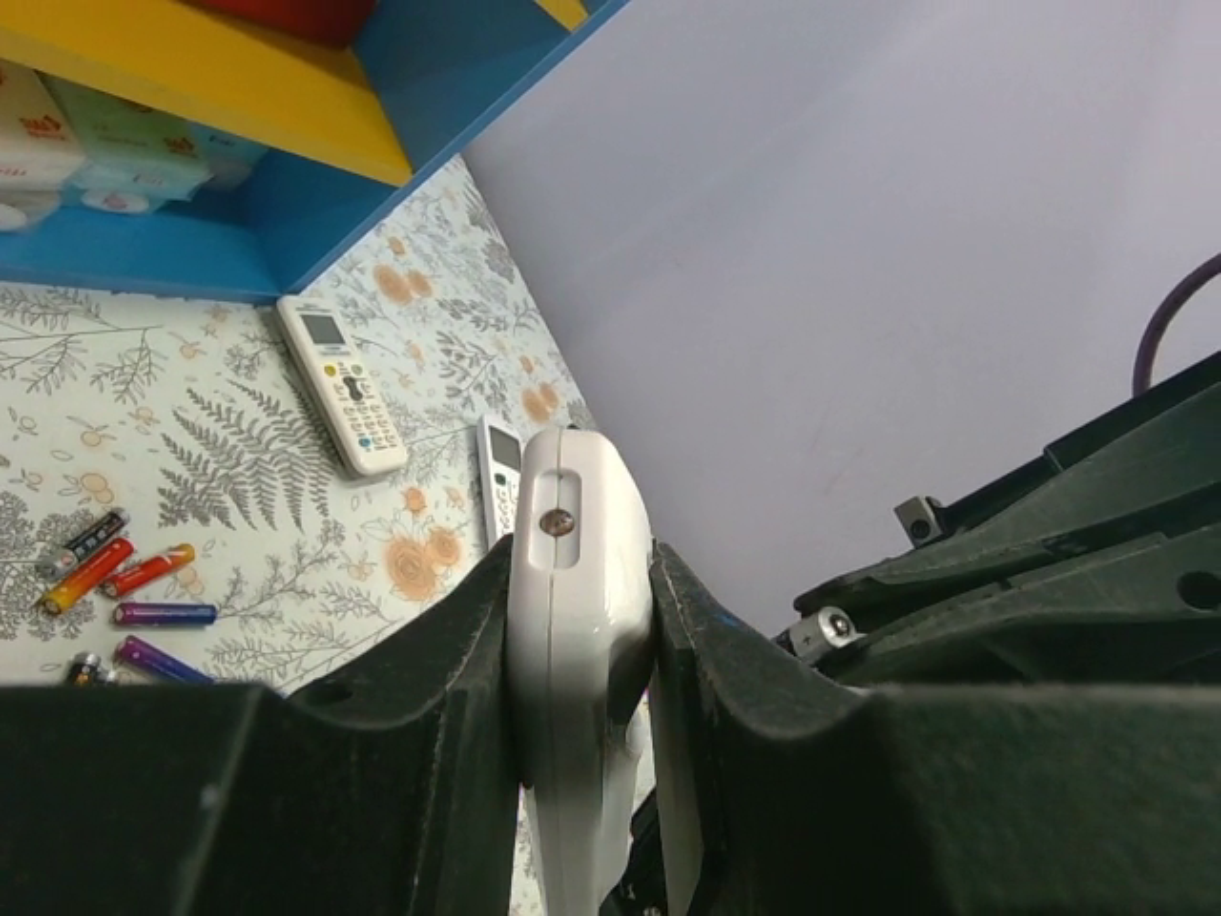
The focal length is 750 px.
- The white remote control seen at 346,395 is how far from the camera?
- 19.2 inches
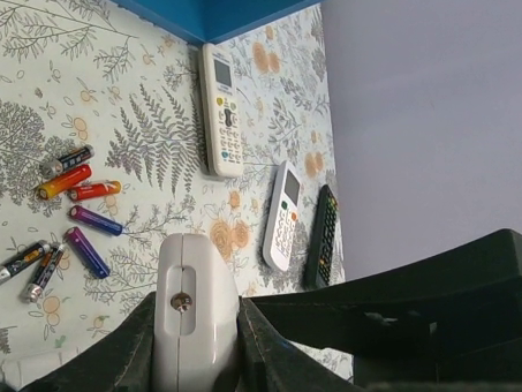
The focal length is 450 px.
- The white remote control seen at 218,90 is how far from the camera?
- 17.6 inches
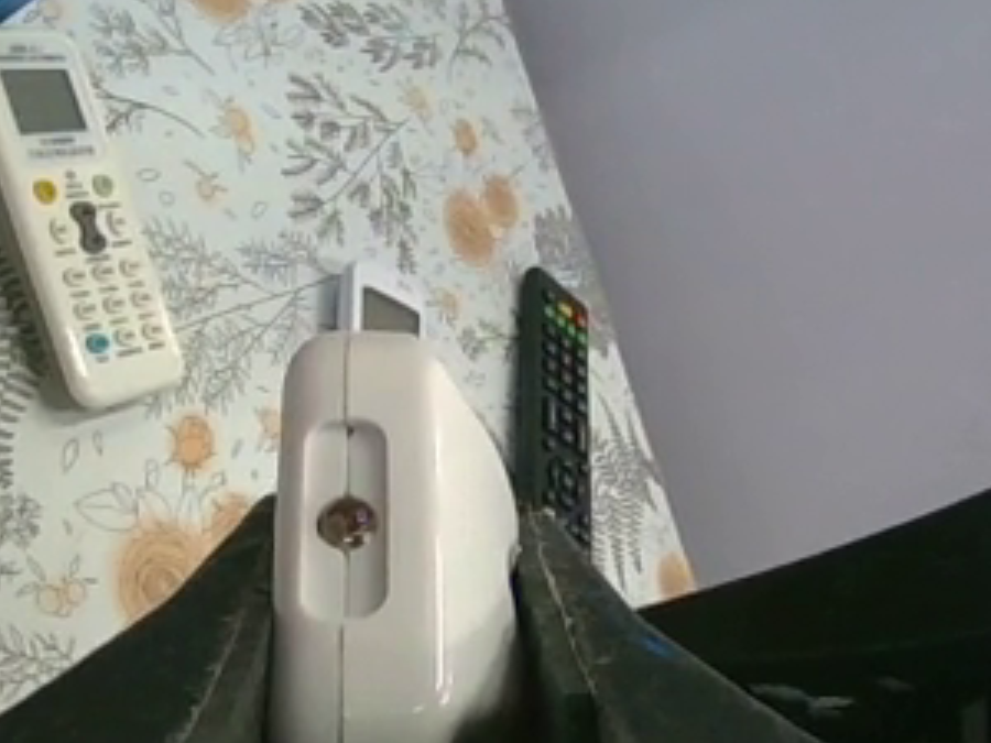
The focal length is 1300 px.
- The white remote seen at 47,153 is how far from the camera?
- 16.9 inches
